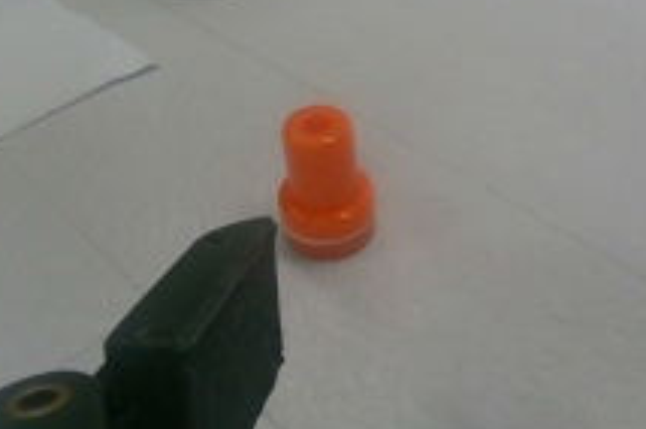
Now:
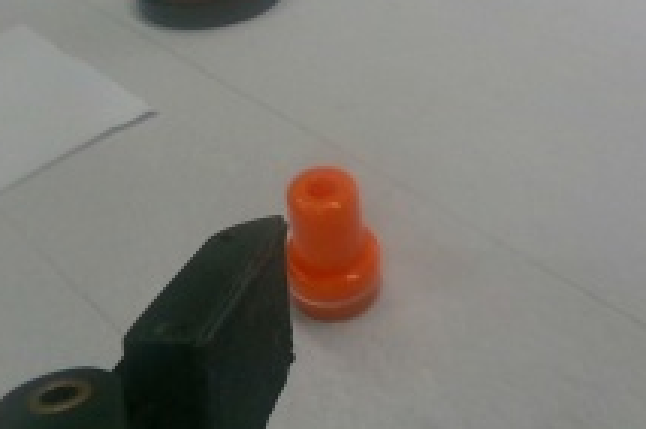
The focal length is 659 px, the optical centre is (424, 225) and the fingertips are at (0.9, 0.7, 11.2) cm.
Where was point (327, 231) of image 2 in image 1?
[322, 167]
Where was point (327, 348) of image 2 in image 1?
[319, 286]
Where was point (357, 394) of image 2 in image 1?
[351, 330]
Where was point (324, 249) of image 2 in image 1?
[318, 185]
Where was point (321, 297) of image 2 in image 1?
[314, 234]
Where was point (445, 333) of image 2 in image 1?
[437, 275]
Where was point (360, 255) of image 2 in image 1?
[354, 194]
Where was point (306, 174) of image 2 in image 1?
[302, 111]
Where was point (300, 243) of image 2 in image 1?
[294, 179]
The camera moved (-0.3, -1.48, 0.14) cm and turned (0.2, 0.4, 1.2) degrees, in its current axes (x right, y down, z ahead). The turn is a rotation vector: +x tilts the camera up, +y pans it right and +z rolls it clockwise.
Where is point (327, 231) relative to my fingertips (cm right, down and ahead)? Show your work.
Match in image 1: (322, 167)
Lens distortion: small
With the camera's turn undone = (322, 167) rotated by (-0.2, -0.4, -1.2) degrees = (316, 171)
Disparity in y = 171 - 231 = -60 px
Pixels from centre = 171 - 225 = -54 px
Depth = (focal length * move down - pixels from centre * move ahead) / disparity = (659 * (-1.48) - (-54) * 0.14) / (-60) = (-975.32 - (-7.56)) / (-60) = -967.76 / (-60) = 16.1 cm
Right of the camera = (x - centre x) * depth / focal length = (327 - 424) * 16.1 / 659 = -2.4 cm
Down from the camera = (y - centre y) * depth / focal length = (231 - 225) * 16.1 / 659 = 0.1 cm
Offset = (right, down, depth) - fingertips = (-2.4, 0.1, 16.1) - (0.9, 0.7, 11.2) = (-3.3, -0.6, 4.9) cm
Between the fingers? no
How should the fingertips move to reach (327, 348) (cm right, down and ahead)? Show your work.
Match in image 1: (319, 286)
Lens distortion: small
With the camera's turn undone = (319, 286) rotated by (-0.2, -0.4, -1.2) degrees = (316, 291)
Disparity in y = 291 - 348 = -57 px
Pixels from centre = 291 - 225 = 66 px
Depth = (focal length * move down - pixels from centre * move ahead) / disparity = (659 * (-1.48) - 66 * 0.14) / (-57) = (-975.32 - 9.24) / (-57) = -984.56 / (-57) = 17.3 cm
Right of the camera = (x - centre x) * depth / focal length = (327 - 424) * 17.3 / 659 = -2.5 cm
Down from the camera = (y - centre y) * depth / focal length = (348 - 225) * 17.3 / 659 = 3.2 cm
Offset = (right, down, depth) - fingertips = (-2.5, 3.2, 17.3) - (0.9, 0.7, 11.2) = (-3.4, 2.5, 6.1) cm
Between the fingers? no
